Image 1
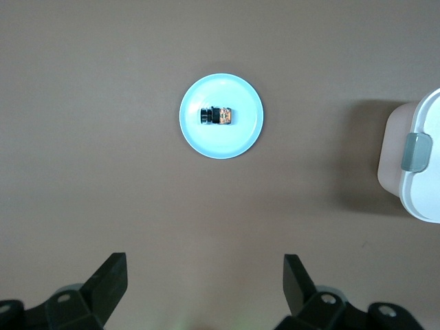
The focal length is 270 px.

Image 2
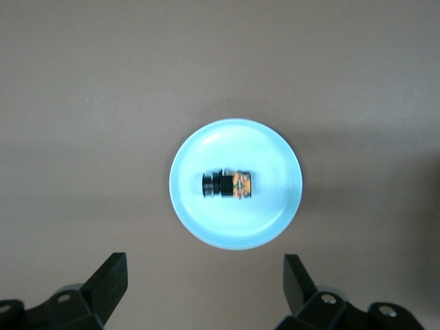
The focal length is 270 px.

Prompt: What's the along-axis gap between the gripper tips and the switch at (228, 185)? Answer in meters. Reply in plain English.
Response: The switch at (228, 185) is 0.199 m ahead.

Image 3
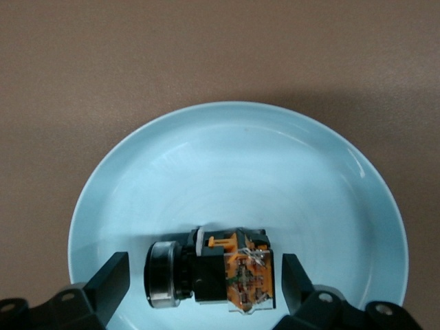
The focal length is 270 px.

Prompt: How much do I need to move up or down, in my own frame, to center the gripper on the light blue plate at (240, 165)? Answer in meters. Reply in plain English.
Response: Nudge it 0.065 m up.

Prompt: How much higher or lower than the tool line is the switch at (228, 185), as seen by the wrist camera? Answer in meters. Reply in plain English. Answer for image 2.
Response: Just 0.021 m up.

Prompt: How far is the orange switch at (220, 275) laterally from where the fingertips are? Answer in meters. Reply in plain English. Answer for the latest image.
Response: I'd say 0.009 m right.

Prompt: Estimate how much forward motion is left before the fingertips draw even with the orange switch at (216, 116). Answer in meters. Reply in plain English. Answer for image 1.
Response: Looks like 0.426 m.

